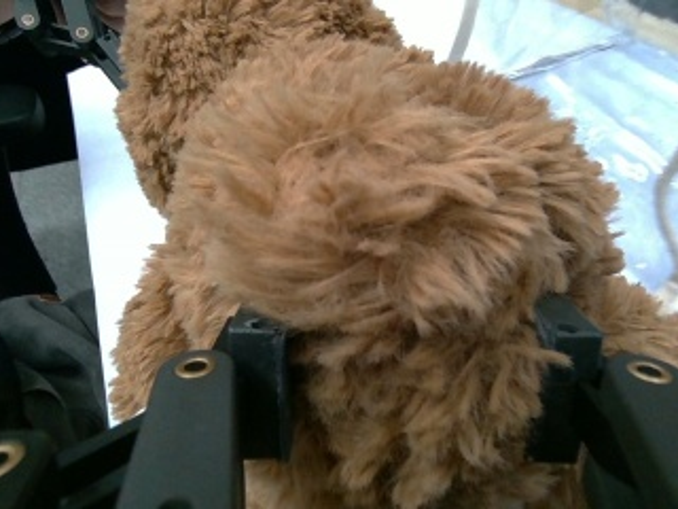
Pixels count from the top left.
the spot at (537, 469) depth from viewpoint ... 77 mm.
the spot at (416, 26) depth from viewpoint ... 491 mm.
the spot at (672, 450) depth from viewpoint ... 53 mm.
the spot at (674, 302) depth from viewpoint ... 238 mm.
